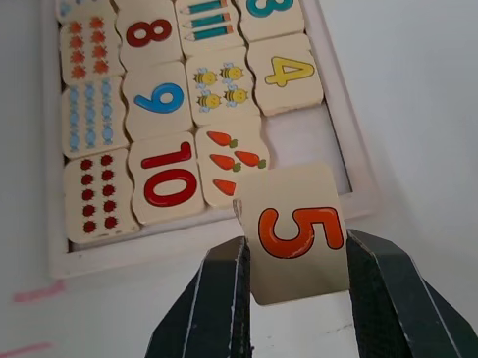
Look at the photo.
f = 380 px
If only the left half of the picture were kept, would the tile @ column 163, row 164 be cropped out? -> No
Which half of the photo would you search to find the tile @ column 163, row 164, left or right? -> Left
